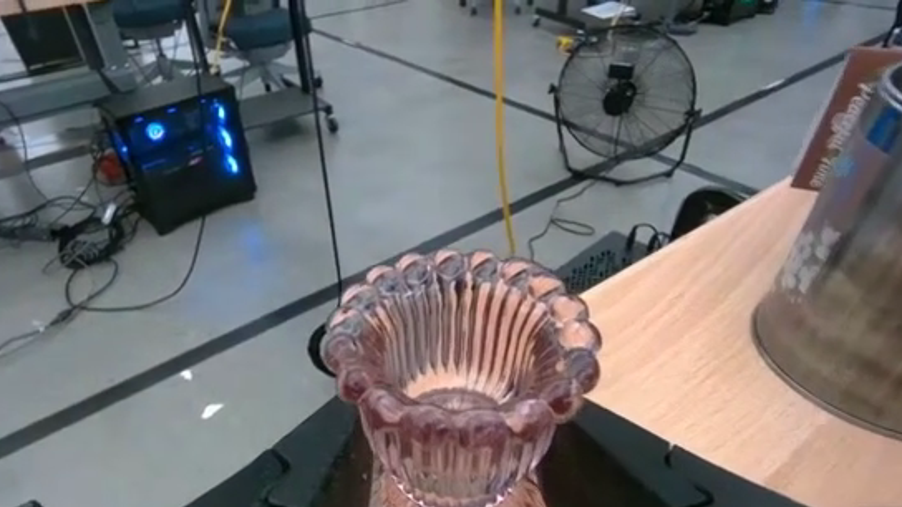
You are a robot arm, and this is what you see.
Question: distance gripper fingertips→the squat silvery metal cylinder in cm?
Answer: 13.1 centimetres

